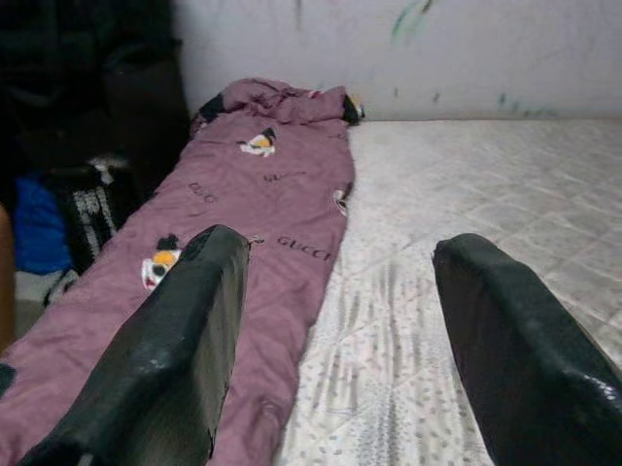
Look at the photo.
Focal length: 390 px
Operator: Compare the depth of the point at (380, 334) and the point at (268, 130); which is closer to the camera?
Robot: The point at (380, 334).
Operator: distance the point at (407, 130) and the point at (515, 241)
Robot: Roughly 0.546m.
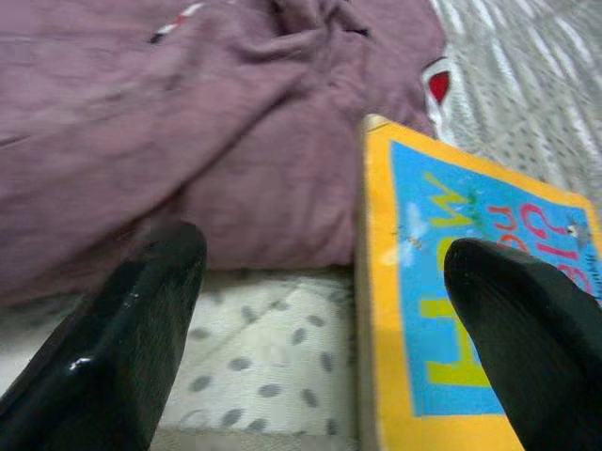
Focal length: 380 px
Operator: Compare the depth of the point at (442, 178) and the point at (388, 355); which is closer to the camera?
Robot: The point at (388, 355).
Operator: distance the point at (341, 253) and the point at (511, 400)
Robot: Roughly 0.102m.
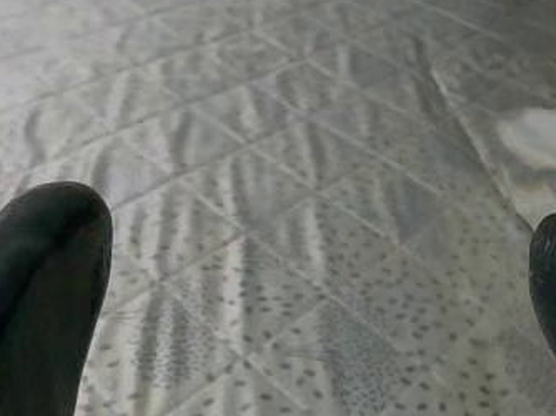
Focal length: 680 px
Operator: Compare the depth of the point at (258, 268) and the point at (407, 115); which is closer to the camera?
Robot: The point at (258, 268).
Operator: distance the point at (372, 292) and the point at (258, 268)
Robot: Roughly 0.098m.
